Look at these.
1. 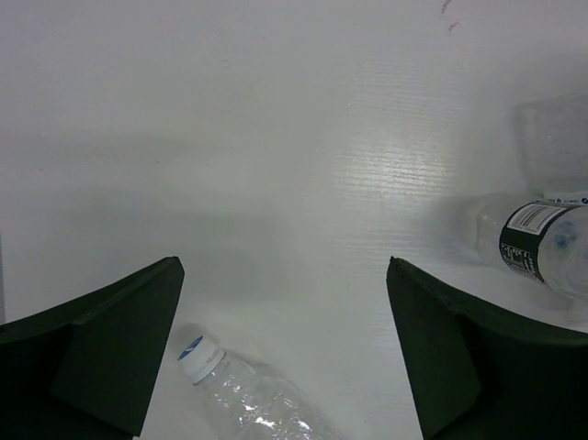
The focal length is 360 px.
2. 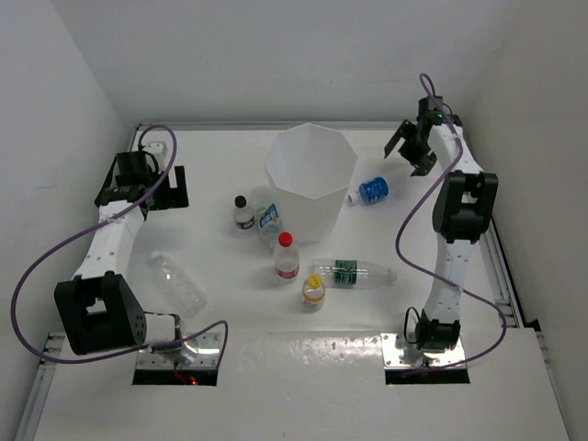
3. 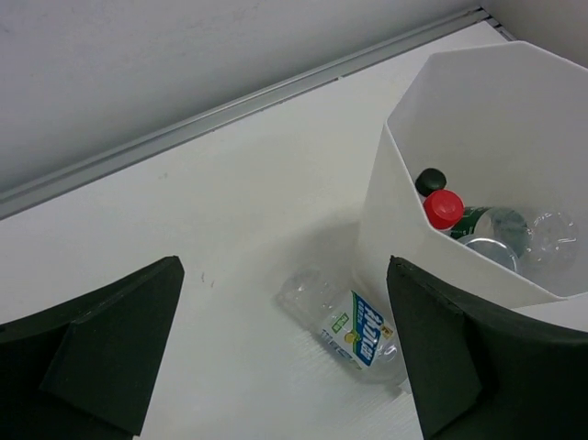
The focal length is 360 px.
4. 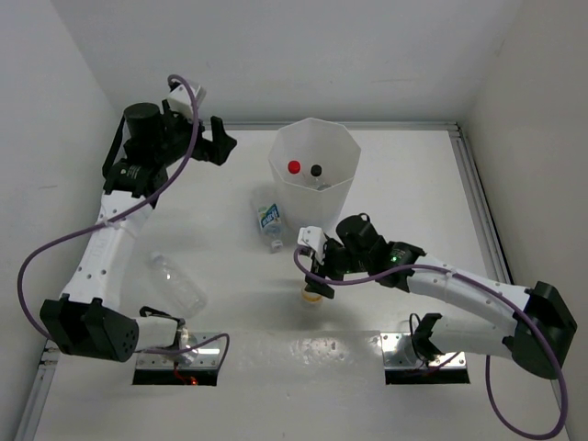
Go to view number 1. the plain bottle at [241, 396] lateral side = left
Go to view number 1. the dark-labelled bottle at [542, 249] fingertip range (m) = 0.17
